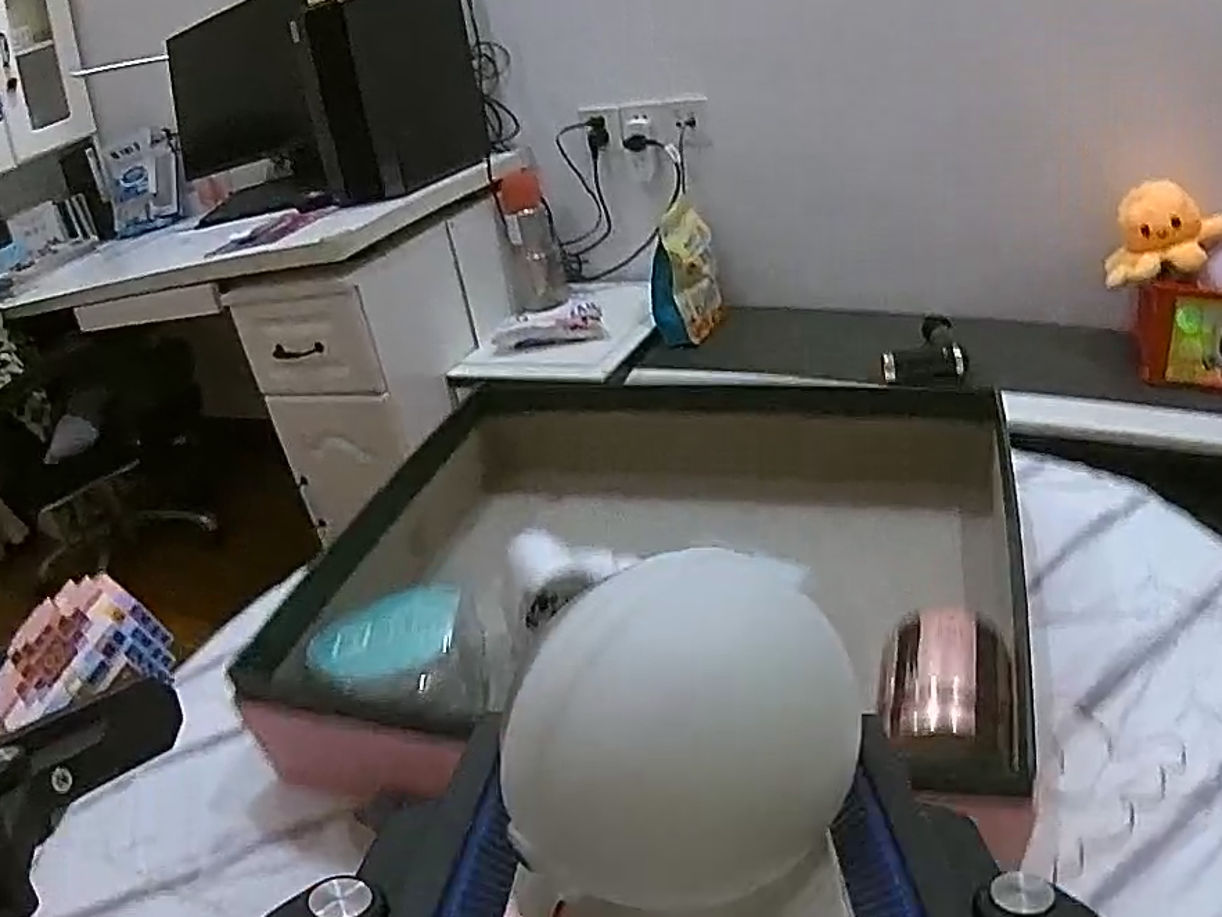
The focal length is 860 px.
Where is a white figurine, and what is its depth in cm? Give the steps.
Location: (678, 759)
Endpoints: (502, 764), (847, 786)
Apparent size = sqrt((847 - 502)^2 + (786 - 764)^2) = 346 px
True size: about 4.2 cm
Depth = focal length * true size / apparent size = 860 * 4.2 / 346 = 10.4 cm
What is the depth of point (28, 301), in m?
1.50
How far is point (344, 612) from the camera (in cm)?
35.1
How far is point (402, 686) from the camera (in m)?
0.30
